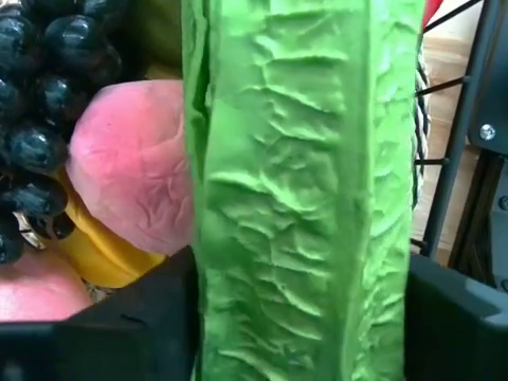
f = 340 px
TCP proximity winner the long green ribbed vegetable vs the yellow banana ... the long green ribbed vegetable
